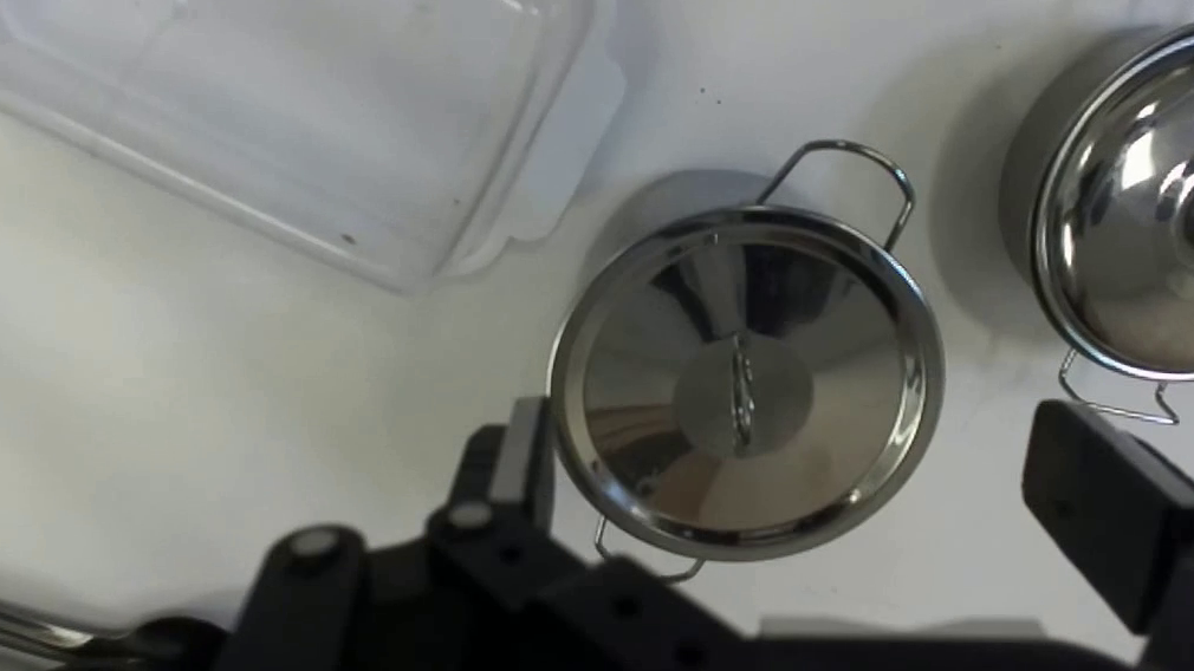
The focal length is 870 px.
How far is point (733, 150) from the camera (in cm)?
26.8
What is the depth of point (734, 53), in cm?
25.9
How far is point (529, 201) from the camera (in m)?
0.273
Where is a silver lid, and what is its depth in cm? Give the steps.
Location: (825, 437)
Edge pixels: (718, 209), (777, 556)
Size in pixels = sqrt((777 - 718)^2 + (556 - 209)^2) = 352 px
Real size: about 9.0 cm
Depth = focal length * real size / size in pixels = 870 * 9.0 / 352 = 22.2 cm
